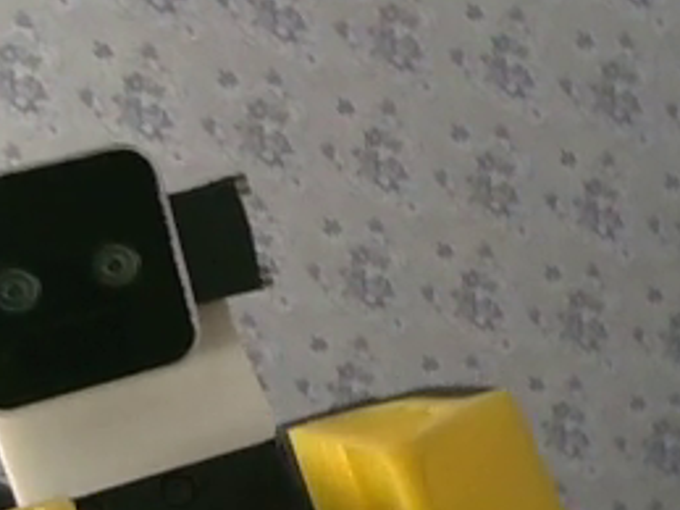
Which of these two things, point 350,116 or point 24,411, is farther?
point 350,116

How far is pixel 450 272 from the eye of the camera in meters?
0.773

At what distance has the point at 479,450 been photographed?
0.380ft

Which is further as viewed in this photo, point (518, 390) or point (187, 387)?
point (518, 390)

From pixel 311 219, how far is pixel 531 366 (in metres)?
0.208

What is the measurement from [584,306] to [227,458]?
2.133 feet

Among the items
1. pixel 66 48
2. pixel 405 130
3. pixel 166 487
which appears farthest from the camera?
pixel 405 130

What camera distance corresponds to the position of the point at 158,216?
0.191 m

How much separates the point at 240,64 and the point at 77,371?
561 mm

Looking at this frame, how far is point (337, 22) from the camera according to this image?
732 millimetres

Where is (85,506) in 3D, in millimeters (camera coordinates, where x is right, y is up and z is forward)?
(-44, -43, 174)

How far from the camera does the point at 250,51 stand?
28.48 inches

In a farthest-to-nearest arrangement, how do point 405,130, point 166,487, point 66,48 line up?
point 405,130, point 66,48, point 166,487

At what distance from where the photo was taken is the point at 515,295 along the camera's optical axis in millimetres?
786

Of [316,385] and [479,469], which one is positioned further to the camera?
[316,385]

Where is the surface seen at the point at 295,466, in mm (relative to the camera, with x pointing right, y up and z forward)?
(-8, -37, 178)

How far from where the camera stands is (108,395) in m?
0.185

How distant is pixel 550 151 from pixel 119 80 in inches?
12.59

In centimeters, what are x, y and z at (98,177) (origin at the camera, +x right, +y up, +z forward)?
(-4.5, 1.4, 18.9)

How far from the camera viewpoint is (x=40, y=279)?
0.184m

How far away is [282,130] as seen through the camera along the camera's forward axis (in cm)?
73.5

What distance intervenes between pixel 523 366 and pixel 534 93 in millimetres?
208

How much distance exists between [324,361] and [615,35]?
0.325 m
